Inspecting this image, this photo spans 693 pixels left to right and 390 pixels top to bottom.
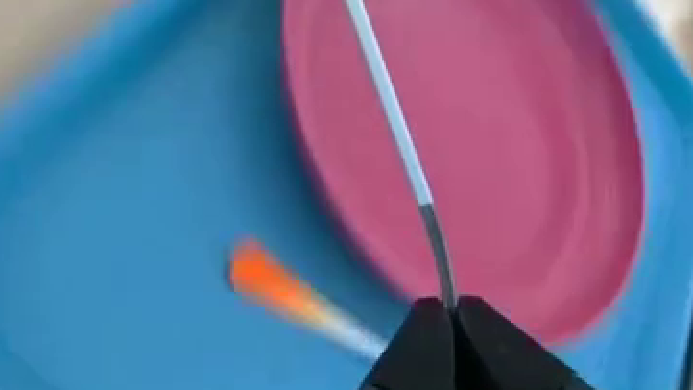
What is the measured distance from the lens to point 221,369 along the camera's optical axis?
0.733ft

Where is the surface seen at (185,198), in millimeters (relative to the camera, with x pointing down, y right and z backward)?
(2, -59, -234)

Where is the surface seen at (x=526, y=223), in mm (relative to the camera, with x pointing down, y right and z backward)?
(16, 98, -331)

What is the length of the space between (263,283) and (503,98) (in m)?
0.183

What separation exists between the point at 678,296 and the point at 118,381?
35.1 cm

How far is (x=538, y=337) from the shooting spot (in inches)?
11.18

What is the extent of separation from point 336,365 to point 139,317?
82 mm

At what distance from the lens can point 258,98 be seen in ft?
0.870

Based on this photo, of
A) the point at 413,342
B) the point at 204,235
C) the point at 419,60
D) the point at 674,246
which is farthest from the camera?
the point at 674,246

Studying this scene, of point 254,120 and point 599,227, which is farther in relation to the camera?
point 599,227

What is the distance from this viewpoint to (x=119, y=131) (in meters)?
0.225

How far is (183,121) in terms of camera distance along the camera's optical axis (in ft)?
0.793

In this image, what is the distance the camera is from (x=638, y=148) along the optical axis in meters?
0.377

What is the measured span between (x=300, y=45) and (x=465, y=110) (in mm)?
109

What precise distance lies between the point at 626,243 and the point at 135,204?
269mm

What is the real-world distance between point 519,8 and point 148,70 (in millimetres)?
233

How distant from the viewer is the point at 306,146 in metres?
0.240

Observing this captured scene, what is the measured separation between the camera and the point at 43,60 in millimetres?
223

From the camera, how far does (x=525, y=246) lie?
1.058 feet

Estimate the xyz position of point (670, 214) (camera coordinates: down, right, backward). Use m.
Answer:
(0.014, 0.237, -0.438)

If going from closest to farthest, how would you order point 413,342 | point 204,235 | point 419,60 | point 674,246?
point 413,342 → point 204,235 → point 419,60 → point 674,246

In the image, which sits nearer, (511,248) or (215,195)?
(215,195)
